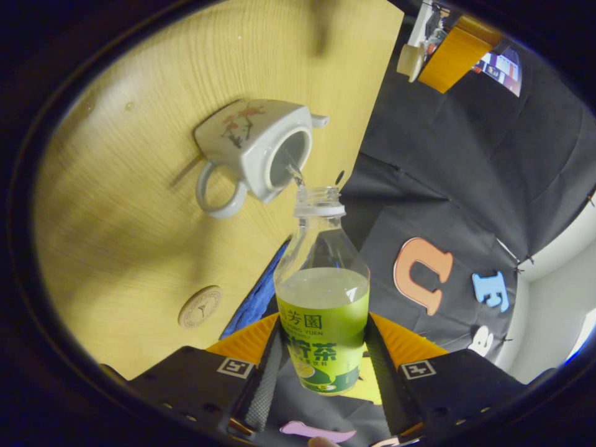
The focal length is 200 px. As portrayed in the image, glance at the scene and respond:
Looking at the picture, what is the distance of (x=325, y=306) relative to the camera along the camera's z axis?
96 millimetres

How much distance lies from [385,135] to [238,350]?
3.546 feet

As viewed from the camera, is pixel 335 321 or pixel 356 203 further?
pixel 356 203

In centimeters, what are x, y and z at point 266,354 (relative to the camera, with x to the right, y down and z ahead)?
(-2.0, 7.6, 8.2)

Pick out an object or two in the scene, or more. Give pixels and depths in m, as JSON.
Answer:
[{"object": "bottle", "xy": [322, 292], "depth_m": 0.100}, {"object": "open teapot", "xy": [255, 151], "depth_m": 0.108}]

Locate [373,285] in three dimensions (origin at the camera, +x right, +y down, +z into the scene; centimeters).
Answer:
(26.8, 25.6, 65.2)

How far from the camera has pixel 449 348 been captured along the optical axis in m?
0.518

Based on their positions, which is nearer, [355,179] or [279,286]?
[279,286]

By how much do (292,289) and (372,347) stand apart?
0.227 feet

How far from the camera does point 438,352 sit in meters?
0.061

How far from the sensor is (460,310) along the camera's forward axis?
614mm

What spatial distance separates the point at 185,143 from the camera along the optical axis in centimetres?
13.0

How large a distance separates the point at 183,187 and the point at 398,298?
0.766 metres

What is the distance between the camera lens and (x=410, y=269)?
2.274ft

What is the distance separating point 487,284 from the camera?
68.6 centimetres

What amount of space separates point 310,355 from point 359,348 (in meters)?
0.036

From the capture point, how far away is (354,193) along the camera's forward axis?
2.923 ft

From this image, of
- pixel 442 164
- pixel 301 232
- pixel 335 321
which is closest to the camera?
pixel 335 321
